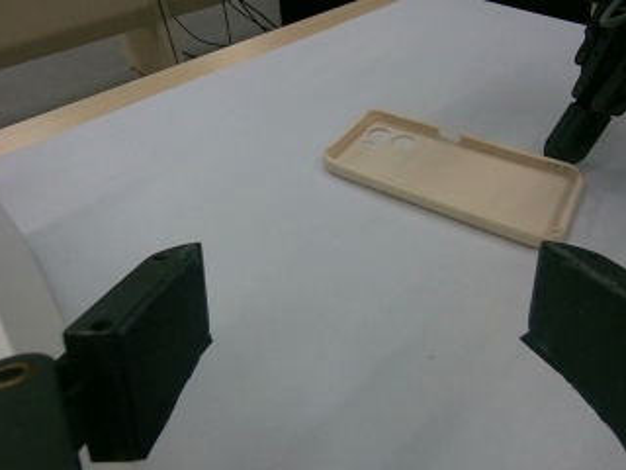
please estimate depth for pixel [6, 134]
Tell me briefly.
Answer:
Pixel [6, 134] appears at a camera distance of 426 mm.
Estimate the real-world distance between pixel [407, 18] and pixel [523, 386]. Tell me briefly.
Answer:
The distance from pixel [407, 18] to pixel [523, 386] is 467 mm.
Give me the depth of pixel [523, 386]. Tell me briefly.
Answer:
Pixel [523, 386] sits 187 mm from the camera.
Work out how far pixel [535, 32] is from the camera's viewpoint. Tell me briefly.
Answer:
Along the camera's viewing axis, pixel [535, 32] is 462 mm out.
